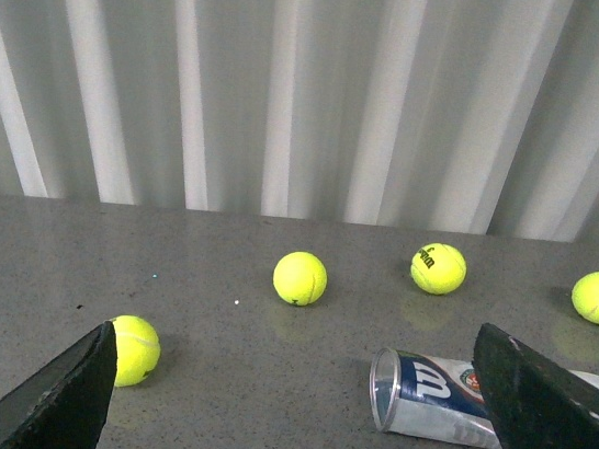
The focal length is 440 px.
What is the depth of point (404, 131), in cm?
67.2
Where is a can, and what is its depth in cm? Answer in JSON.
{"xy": [426, 396], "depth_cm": 35.9}
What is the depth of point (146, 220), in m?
0.730
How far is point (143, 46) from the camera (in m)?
0.654
